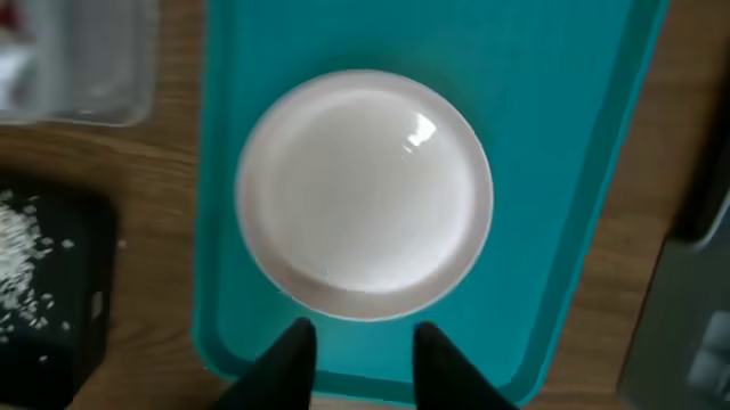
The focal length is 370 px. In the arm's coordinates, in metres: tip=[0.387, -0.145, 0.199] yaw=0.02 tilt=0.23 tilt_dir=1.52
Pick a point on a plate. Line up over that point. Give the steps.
Plate: pixel (365, 194)
Where the gripper would land: (361, 192)
Gap right in the image ≈ 0.004 m
Gap up in the image ≈ -0.002 m
Image right, in the arm's axes = (cos(yaw), sin(yaw)) = (cos(0.02), sin(0.02)) = (1.000, 0.020)
Image up, in the arm's axes = (-sin(yaw), cos(yaw)) = (-0.020, 1.000)
Move = gap right × image right + gap up × image up = 0.004 × (1.000, 0.020) + (-0.002) × (-0.020, 1.000) = (0.004, -0.002) m
Goal = tip + move = (0.387, -0.145) + (0.004, -0.002) = (0.391, -0.147) m
Distance to move = √(0.004² + (-0.002)²) = 0.004 m
Lined up before moving (within 0.02 m)? 0.004 < 0.02, so yes
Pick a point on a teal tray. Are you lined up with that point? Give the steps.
Teal tray: pixel (570, 137)
Where the gripper would land: (361, 192)
Gap right in the image ≈ 0.160 m
Gap up in the image ≈ 0.044 m
Image right, in the arm's axes = (cos(yaw), sin(yaw)) = (cos(0.02), sin(0.02)) = (1.000, 0.020)
Image up, in the arm's axes = (-sin(yaw), cos(yaw)) = (-0.020, 1.000)
Move = gap right × image right + gap up × image up = 0.160 × (1.000, 0.020) + 0.044 × (-0.020, 1.000) = (0.159, 0.047) m
Goal = tip + move = (0.387, -0.145) + (0.159, 0.047) = (0.546, -0.098) m
Distance to move = √(0.159² + 0.047²) = 0.166 m
Lined up (within 0.02 m)? 0.166 ≥ 0.02, so no
